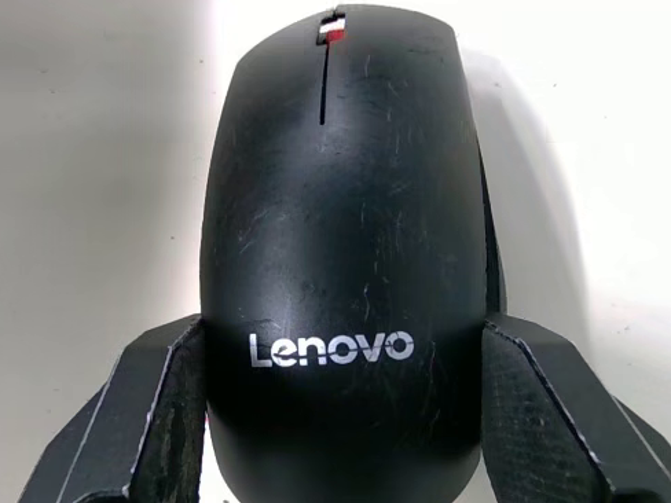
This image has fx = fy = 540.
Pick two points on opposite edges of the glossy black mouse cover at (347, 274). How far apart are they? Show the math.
Real size ≈ 5.1 cm
Opposite edges: (201, 274), (486, 274)
Size in the image = 486 - 201 = 285 px
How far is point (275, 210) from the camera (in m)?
0.093
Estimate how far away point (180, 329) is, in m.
0.087
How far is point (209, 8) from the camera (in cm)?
17.5
